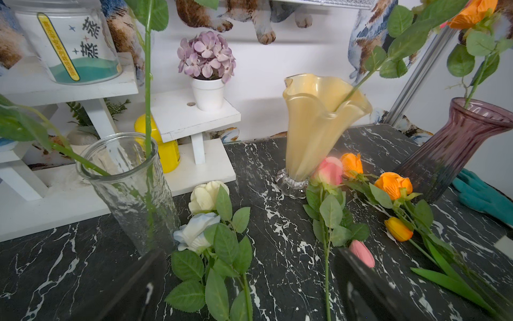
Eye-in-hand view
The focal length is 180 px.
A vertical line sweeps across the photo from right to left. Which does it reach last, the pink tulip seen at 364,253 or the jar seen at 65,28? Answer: the jar
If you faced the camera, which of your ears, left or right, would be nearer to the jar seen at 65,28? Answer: right
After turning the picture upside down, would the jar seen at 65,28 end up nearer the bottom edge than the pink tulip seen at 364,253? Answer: yes
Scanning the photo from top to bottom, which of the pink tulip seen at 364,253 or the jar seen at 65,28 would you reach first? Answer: the jar
